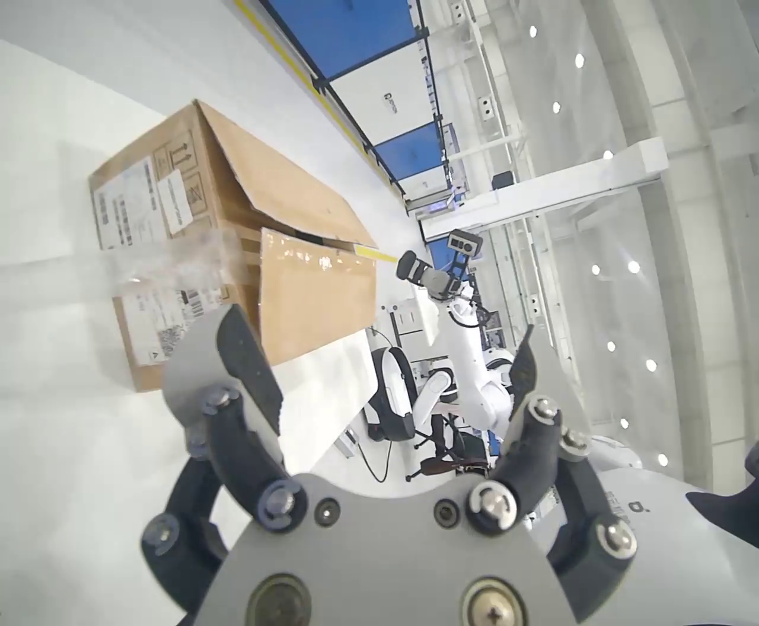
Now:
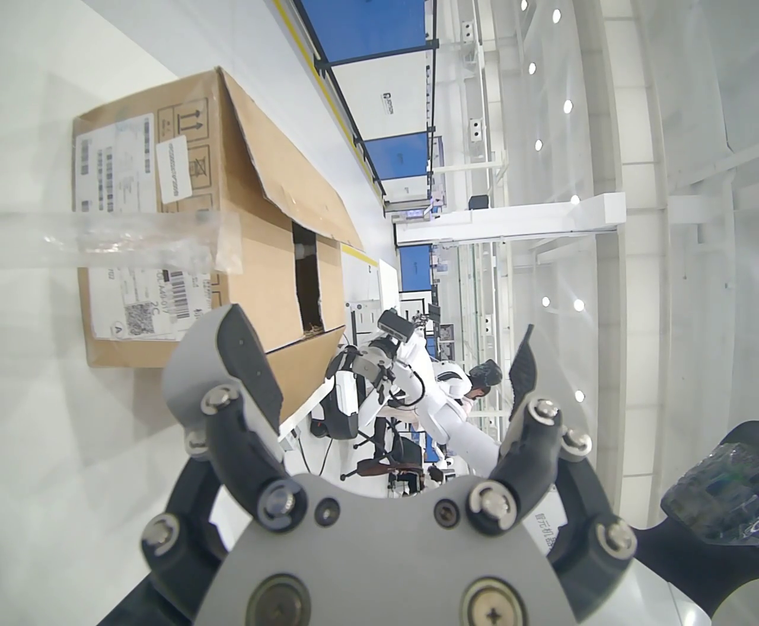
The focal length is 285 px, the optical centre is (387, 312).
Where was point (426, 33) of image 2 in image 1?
[415, 25]
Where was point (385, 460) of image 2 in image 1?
[448, 457]
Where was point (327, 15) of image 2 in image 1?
[316, 33]
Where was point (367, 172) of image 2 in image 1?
[383, 176]
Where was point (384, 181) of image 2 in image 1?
[401, 181]
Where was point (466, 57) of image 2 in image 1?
[462, 38]
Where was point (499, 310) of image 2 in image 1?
[545, 287]
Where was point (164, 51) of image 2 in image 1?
[175, 106]
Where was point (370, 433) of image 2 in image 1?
[428, 431]
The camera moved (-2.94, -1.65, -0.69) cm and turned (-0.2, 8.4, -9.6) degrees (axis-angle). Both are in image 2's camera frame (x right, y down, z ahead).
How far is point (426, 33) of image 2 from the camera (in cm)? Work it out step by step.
In image 1: (415, 25)
Lens distortion: too large to triangulate
Estimated depth: about 225.3 cm
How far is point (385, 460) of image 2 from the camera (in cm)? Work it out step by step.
In image 1: (448, 457)
Lens distortion: small
Corrected for the turn = (448, 457) rotated by (0.2, -8.4, 9.6) degrees = (381, 458)
Shift in x = 381 - 385 = -4 px, too small to triangulate
Estimated depth: about 278.4 cm
